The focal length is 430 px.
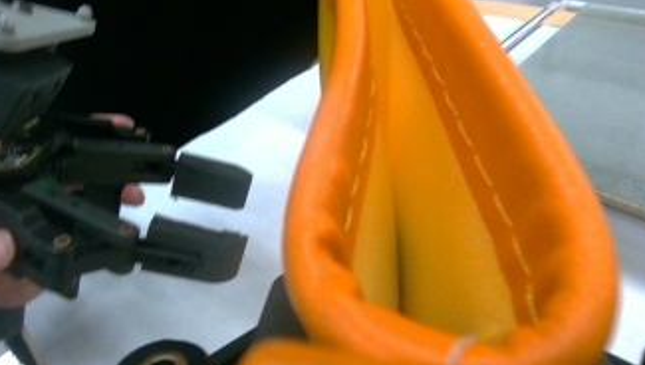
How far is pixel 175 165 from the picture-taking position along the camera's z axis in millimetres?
234

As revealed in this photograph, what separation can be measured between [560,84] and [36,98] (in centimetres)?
35.8

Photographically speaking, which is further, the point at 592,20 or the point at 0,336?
the point at 592,20

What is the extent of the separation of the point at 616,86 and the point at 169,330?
369 millimetres

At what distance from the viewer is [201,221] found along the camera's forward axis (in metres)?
0.311

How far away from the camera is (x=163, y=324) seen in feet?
0.823

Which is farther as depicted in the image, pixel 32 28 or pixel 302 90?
pixel 302 90

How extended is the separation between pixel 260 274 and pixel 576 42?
1.167 feet

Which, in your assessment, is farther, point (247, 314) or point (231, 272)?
point (247, 314)

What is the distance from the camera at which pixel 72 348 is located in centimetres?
25.2

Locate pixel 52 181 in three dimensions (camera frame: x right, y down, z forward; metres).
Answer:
(-0.115, 0.000, 0.190)

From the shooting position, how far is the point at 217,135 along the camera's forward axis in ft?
1.279

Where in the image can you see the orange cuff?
[441,199]

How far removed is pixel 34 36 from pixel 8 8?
0.017 meters

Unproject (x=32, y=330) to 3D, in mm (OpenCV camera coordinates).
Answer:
(-176, 90, 268)

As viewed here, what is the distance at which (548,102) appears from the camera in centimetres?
33.3

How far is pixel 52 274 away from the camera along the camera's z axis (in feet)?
0.506

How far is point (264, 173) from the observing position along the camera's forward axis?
1.108 feet
